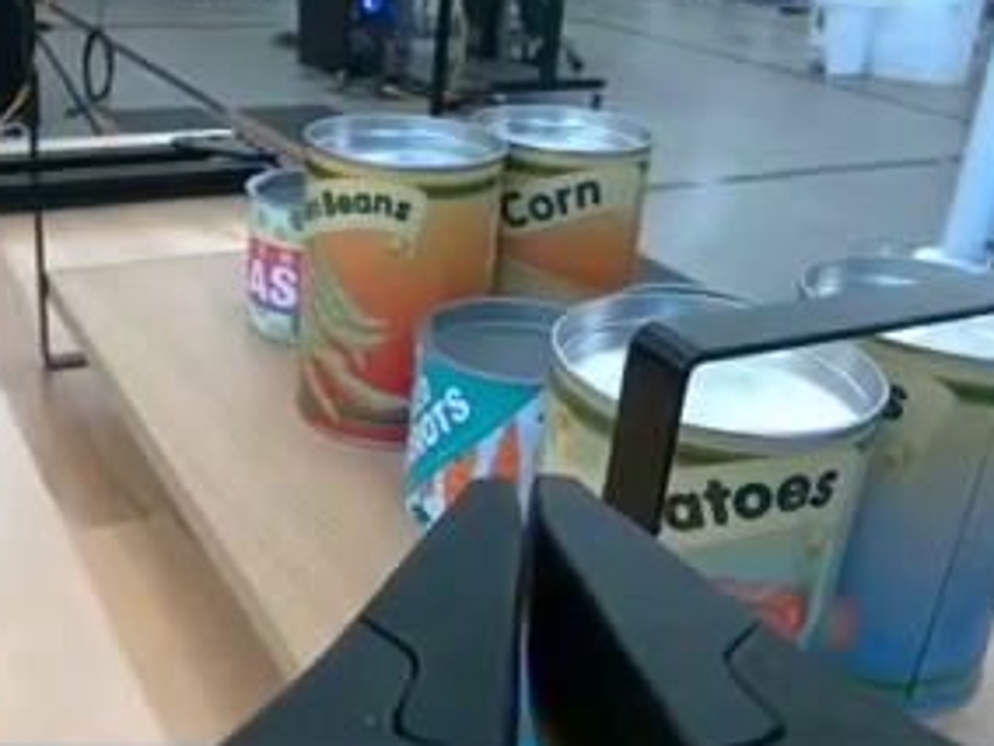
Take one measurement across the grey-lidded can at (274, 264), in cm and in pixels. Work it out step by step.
True size ≈ 7.2 cm
Opposite edges: (274, 169), (274, 337)
Apparent size = 337 - 169 = 168 px
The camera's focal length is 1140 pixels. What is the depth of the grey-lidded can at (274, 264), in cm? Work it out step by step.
Depth = focal length * true size / apparent size = 1140 * 7.2 / 168 = 48.9 cm
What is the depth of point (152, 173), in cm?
77.8
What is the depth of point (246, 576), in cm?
31.7
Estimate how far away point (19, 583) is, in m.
0.376
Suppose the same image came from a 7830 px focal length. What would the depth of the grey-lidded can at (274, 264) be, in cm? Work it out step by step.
Depth = focal length * true size / apparent size = 7830 * 7.2 / 168 = 335.6 cm
